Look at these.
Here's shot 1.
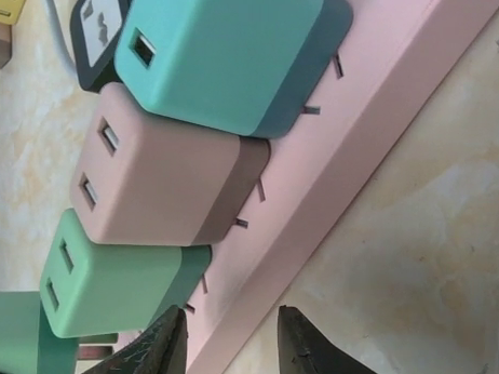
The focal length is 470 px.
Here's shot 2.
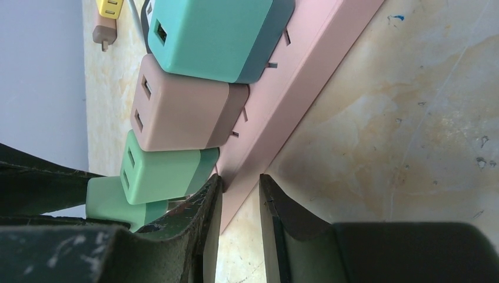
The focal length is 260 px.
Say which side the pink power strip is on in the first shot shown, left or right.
Right.
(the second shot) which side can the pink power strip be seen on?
Right.
